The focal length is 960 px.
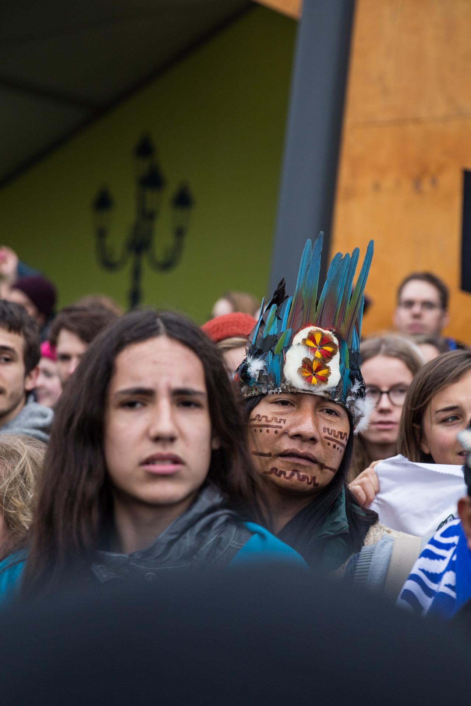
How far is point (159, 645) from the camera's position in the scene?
542 millimetres

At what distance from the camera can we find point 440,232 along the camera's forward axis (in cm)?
638

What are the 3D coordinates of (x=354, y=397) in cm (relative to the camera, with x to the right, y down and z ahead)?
(33, 12, 265)

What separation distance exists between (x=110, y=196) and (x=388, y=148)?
20.1 ft

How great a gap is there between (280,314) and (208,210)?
27.9 feet

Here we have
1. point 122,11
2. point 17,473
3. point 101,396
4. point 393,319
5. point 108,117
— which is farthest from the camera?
point 108,117

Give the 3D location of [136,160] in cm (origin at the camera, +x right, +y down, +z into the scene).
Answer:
(-122, -237, 1178)

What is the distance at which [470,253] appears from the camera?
3439mm

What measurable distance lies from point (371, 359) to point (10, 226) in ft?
32.2

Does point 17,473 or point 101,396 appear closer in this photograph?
point 101,396

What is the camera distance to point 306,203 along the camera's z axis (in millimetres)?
6410

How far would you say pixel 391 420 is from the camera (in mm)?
3777

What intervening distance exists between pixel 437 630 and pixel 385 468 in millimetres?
2378

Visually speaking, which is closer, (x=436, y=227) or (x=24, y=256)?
(x=436, y=227)

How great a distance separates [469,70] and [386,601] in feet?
20.1

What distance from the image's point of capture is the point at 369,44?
6.52 metres

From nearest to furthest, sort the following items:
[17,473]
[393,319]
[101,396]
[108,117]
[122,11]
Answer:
[101,396], [17,473], [393,319], [122,11], [108,117]

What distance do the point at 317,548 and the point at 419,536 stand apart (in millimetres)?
393

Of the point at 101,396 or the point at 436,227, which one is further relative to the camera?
the point at 436,227

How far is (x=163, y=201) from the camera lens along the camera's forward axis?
1152 cm

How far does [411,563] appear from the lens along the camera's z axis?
209 cm

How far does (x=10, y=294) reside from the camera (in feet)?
19.0

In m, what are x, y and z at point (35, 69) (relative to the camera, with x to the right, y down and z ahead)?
(-2.18, -3.09, 10.44)
